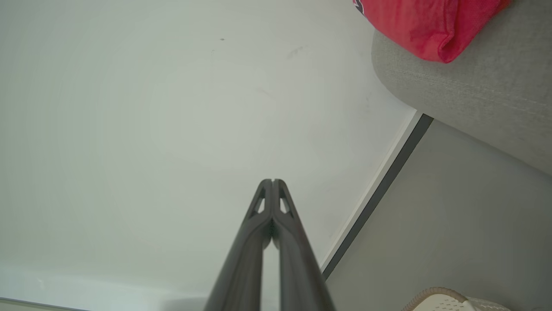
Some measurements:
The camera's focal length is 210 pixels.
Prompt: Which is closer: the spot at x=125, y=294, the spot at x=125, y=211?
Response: The spot at x=125, y=211.

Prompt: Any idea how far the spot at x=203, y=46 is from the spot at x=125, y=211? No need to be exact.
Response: 59 centimeters.

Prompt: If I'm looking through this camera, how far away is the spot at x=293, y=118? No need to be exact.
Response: 56 centimeters.

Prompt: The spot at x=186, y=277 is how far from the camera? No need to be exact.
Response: 90 centimeters.

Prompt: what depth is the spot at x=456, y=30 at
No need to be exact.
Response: 16 centimeters.

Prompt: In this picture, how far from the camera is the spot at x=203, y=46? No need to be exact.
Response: 47 centimeters.

